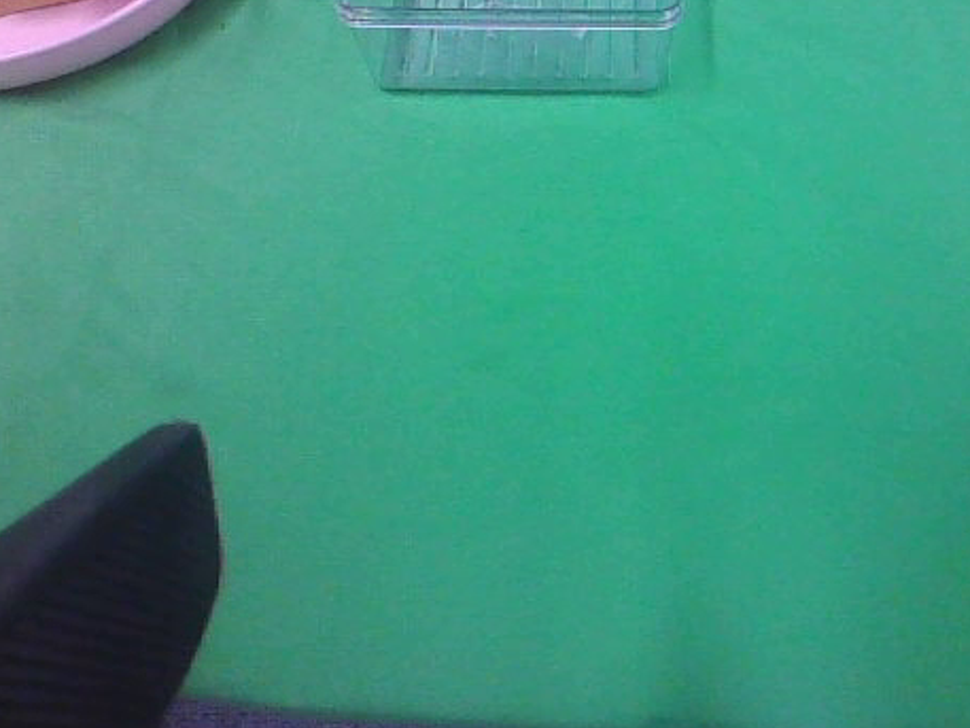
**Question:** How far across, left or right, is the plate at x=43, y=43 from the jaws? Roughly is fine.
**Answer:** 21 centimeters left

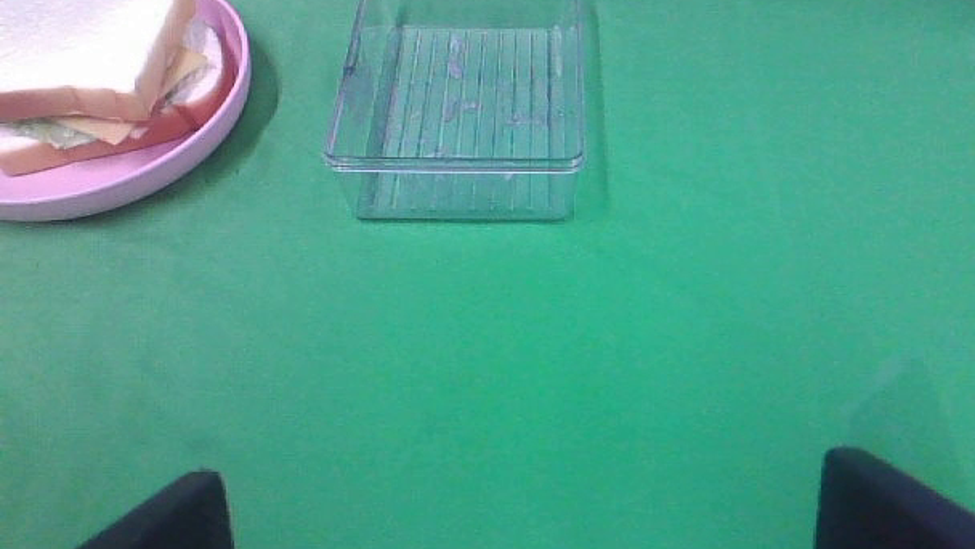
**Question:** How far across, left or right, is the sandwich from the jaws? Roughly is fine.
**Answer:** 21 centimeters left

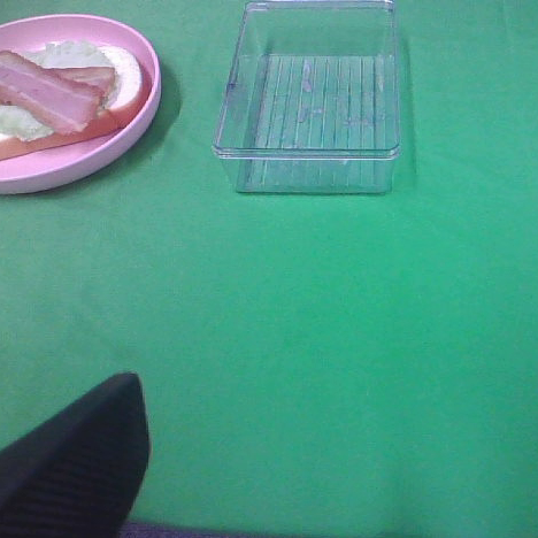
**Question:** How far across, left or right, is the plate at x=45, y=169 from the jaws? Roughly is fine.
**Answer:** 22 centimeters left

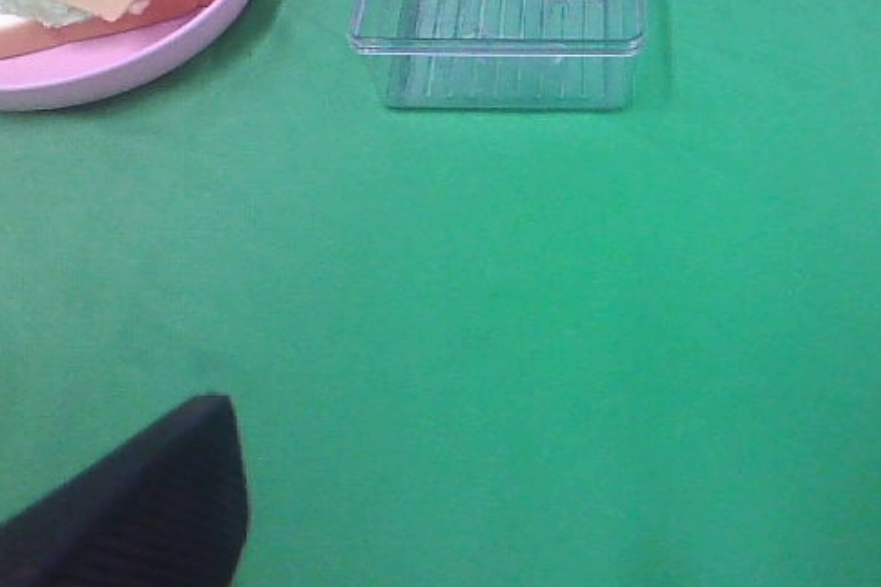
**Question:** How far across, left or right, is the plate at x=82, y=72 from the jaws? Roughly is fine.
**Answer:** 21 centimeters left

